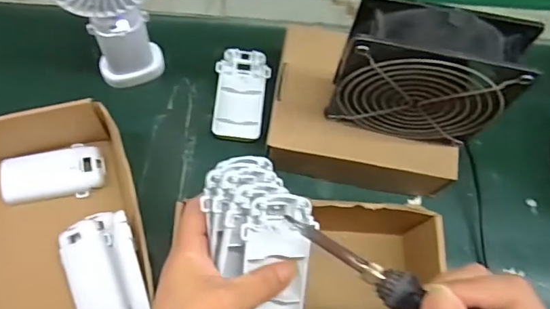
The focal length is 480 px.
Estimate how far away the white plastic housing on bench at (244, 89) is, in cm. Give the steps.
Edge pixels: (245, 50), (235, 140)
Physical span ≈ 9.0 cm
Apparent span = √((245 - 235)² + (140 - 50)²) = 91 px
Depth = focal length · physical span / apparent span = 480 · 9.0 / 91 = 47.5 cm
